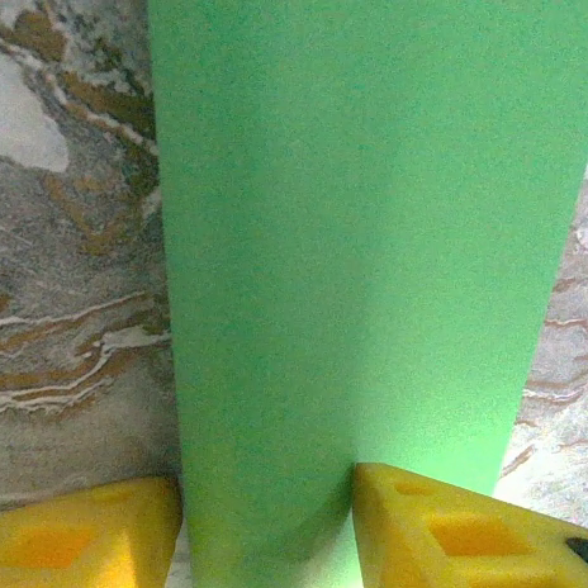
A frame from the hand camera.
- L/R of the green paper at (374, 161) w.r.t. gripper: Right.
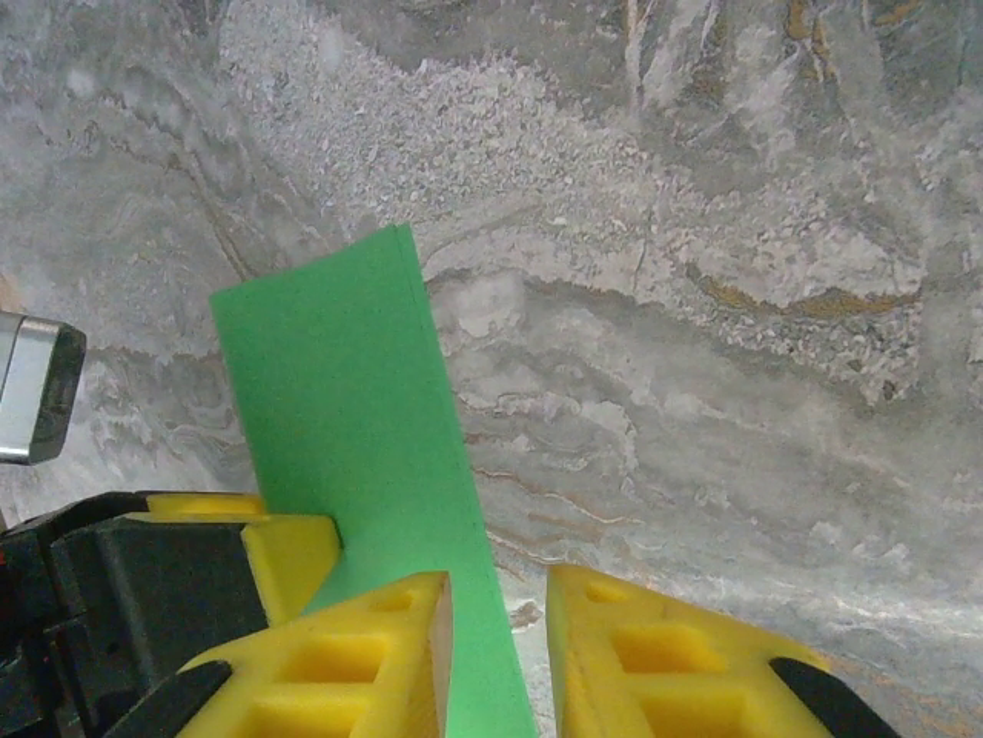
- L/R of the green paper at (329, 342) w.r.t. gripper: Left.
